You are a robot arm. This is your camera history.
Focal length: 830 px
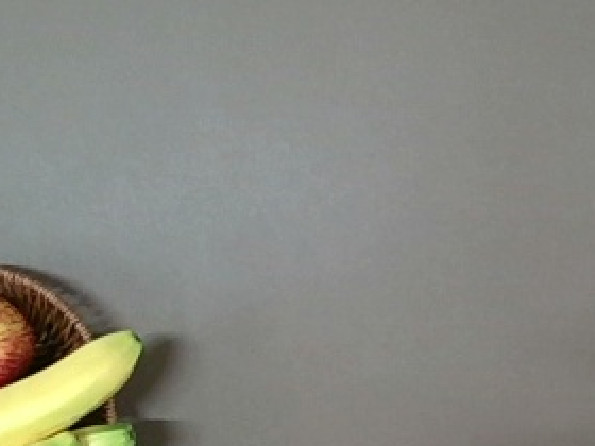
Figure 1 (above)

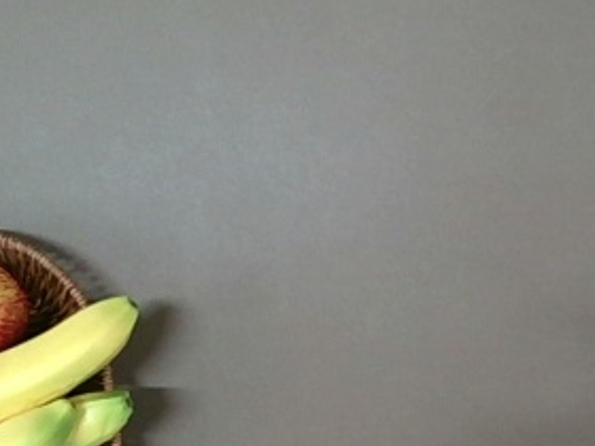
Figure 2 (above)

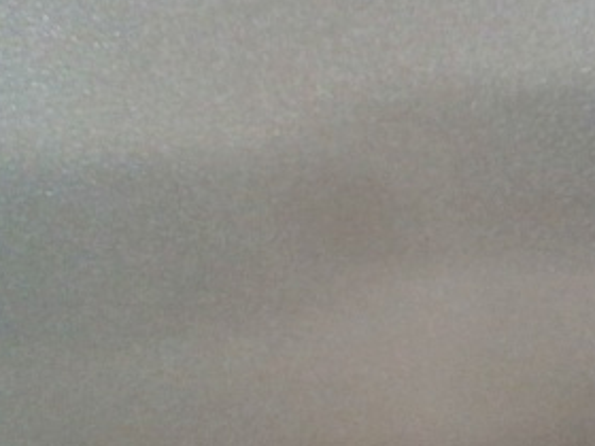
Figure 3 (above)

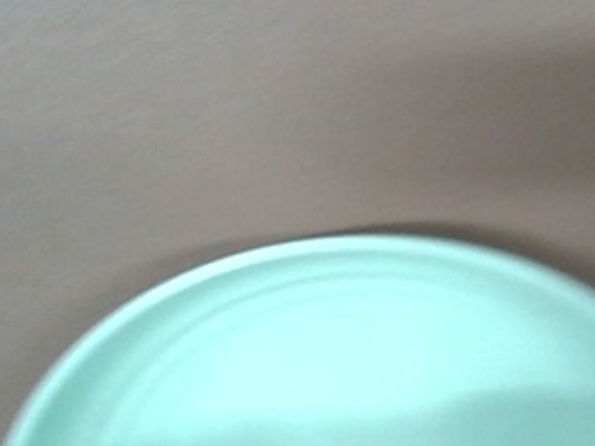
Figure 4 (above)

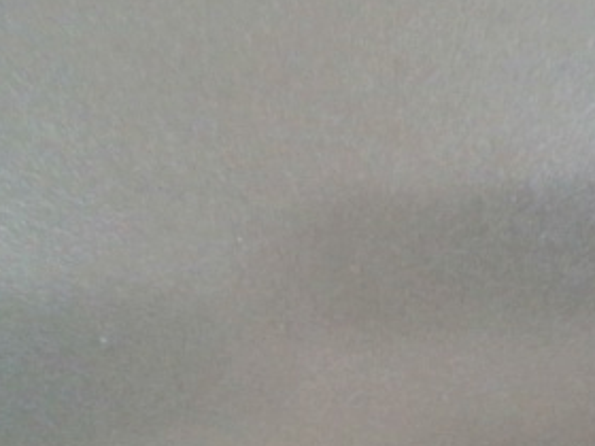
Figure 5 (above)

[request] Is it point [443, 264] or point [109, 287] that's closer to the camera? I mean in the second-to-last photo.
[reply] point [443, 264]
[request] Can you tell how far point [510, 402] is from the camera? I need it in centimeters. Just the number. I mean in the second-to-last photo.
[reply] 21
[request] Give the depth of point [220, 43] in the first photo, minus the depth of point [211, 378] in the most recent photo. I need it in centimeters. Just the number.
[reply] 44
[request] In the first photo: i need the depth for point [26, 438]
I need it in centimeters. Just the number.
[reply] 54
